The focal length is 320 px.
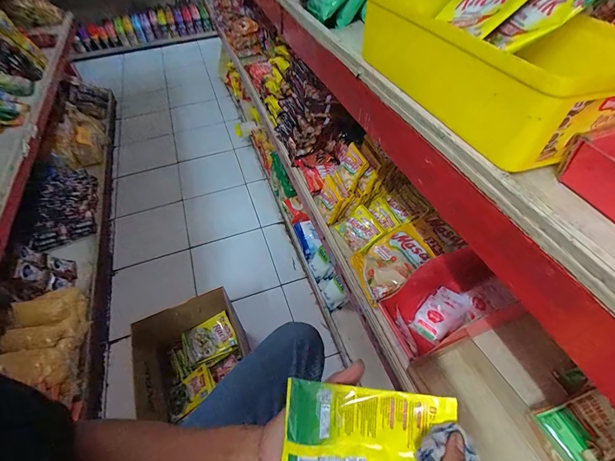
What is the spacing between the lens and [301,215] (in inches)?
48.37

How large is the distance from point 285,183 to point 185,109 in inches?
51.23

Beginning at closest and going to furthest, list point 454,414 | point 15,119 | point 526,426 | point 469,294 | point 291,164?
point 454,414 → point 526,426 → point 469,294 → point 291,164 → point 15,119

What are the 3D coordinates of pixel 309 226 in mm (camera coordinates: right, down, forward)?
(10, -15, 1178)

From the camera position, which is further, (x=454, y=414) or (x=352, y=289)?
(x=352, y=289)

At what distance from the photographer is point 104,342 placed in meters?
1.071

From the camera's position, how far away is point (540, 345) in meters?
0.539

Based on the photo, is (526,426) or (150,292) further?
(150,292)

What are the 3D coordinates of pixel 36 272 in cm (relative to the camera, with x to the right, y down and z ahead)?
(-87.5, 13.6, 105.6)

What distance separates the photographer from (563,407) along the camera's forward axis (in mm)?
449

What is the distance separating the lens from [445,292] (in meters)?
0.570

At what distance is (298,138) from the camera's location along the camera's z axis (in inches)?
31.55

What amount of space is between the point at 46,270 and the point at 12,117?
498mm

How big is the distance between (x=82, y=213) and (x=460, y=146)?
1.478 metres

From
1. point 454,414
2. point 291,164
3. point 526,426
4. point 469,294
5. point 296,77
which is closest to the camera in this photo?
point 454,414

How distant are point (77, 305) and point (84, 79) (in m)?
1.837

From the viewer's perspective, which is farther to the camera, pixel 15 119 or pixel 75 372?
pixel 15 119

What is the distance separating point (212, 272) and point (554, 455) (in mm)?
1125

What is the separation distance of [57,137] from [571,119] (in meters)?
1.921

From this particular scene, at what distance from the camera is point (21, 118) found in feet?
3.471

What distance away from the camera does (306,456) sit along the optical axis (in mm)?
279

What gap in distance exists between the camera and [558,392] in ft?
1.598

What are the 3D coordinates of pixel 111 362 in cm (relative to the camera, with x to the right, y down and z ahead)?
(-61.8, 41.7, 102.6)
